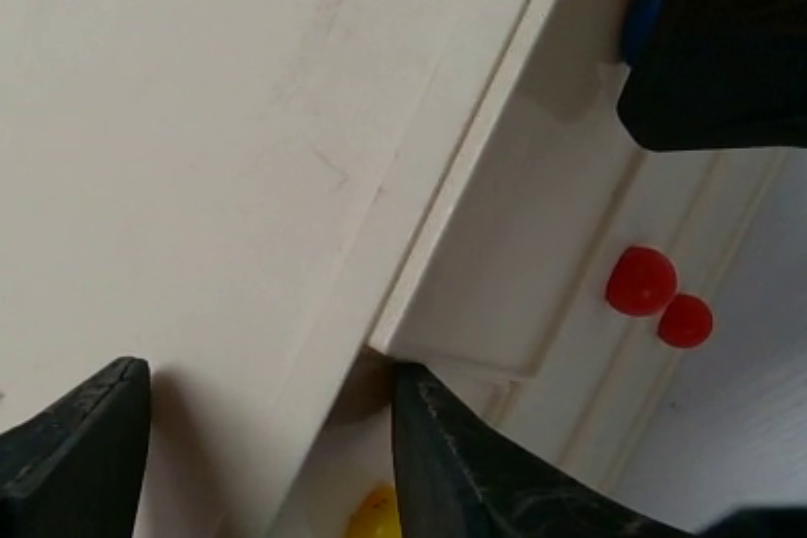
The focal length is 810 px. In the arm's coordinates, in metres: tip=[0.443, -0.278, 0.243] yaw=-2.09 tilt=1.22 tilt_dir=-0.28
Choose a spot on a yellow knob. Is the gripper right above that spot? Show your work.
Yellow knob: pixel (373, 534)
Spot straight below the gripper: (268, 379)
Error right in the picture ≈ 0.009 m
Error up in the picture ≈ -0.028 m
Picture right, in the arm's axes = (cos(yaw), sin(yaw)) = (cos(-2.09), sin(-2.09)) = (-0.496, -0.868)
Picture up, in the arm's axes = (-sin(yaw), cos(yaw)) = (0.868, -0.496)
Move = error right × picture right + error up × picture up = 0.009 × (-0.496, -0.868) + (-0.028) × (0.868, -0.496) = (-0.029, 0.006) m
New position = tip + move = (0.443, -0.278) + (-0.029, 0.006) = (0.414, -0.272) m
Length of the move = √((-0.029)² + 0.006²) = 0.030 m
Lined up (within 0.02 m)? 0.030 ≥ 0.02, so no
